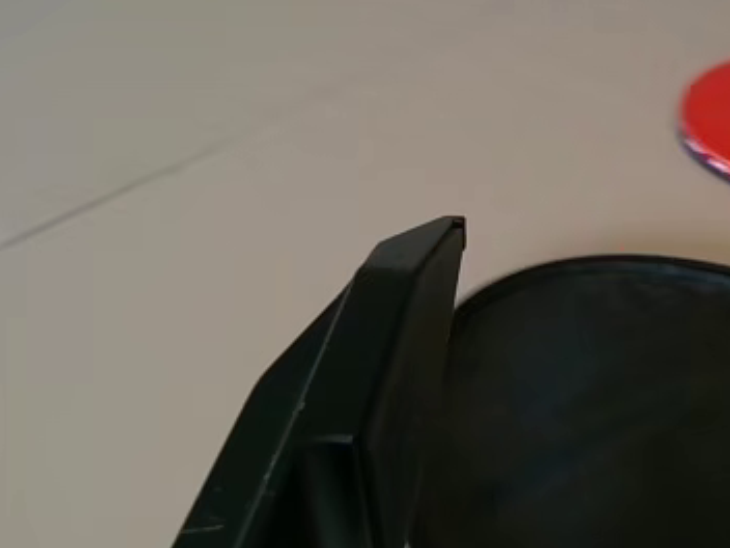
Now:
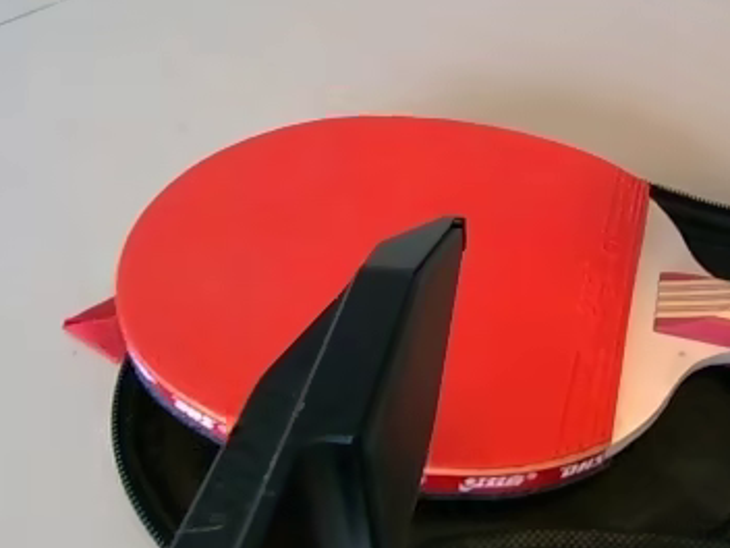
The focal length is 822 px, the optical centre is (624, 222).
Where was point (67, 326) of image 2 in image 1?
hidden
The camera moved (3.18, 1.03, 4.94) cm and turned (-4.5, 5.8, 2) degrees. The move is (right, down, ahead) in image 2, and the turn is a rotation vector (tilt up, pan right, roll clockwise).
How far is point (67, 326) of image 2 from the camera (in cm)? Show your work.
Match in image 1: hidden, so can't triangulate
Depth ≈ 25.7 cm
